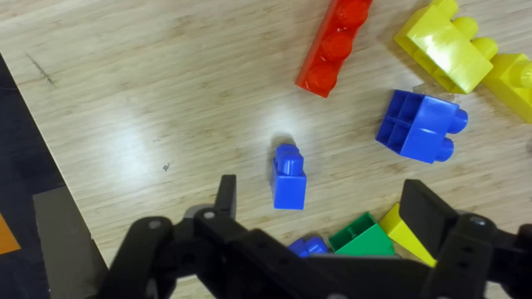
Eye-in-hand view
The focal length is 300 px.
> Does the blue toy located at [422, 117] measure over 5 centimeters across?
Yes.
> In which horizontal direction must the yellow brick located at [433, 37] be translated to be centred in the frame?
left
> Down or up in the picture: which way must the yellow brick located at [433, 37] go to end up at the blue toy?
down
